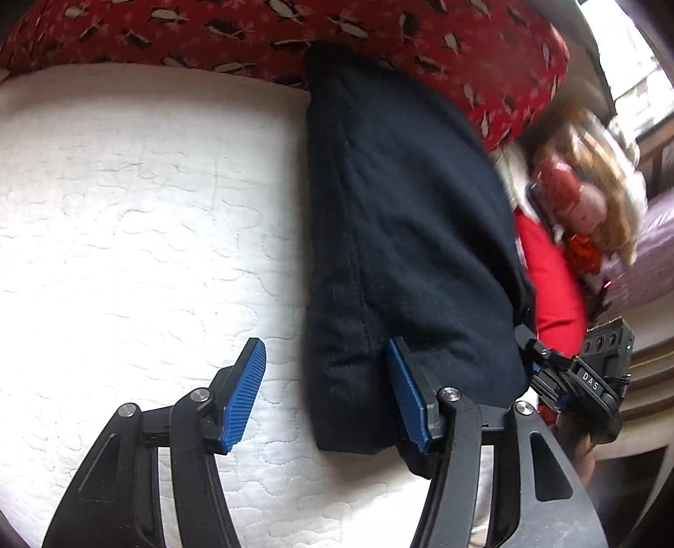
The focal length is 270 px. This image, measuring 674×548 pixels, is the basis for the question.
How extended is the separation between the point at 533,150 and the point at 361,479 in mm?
873

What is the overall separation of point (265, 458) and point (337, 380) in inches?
2.92

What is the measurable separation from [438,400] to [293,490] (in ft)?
0.40

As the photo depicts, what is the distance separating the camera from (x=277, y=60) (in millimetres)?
236

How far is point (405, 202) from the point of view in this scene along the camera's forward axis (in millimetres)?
136

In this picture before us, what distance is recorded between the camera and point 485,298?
0.14 meters

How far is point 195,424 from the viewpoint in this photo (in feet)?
0.19

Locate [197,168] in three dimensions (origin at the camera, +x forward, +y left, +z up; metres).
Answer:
(0.152, 0.094, 0.072)

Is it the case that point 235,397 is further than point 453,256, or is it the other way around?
point 453,256

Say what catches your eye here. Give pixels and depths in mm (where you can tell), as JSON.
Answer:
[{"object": "white quilted mattress", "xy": [136, 233], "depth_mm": 122}, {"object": "doll", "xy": [587, 194]}, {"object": "dark navy garment", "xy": [407, 233], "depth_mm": 132}, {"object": "red cushion", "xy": [553, 286], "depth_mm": 442}]

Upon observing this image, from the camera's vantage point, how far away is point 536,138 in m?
0.54

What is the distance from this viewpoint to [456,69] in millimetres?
241

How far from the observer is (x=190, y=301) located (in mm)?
130

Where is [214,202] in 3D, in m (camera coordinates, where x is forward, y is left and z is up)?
(0.152, 0.077, 0.045)

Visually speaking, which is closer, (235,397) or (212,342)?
(235,397)

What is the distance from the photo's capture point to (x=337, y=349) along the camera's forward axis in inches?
4.74

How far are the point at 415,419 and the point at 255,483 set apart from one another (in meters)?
0.12
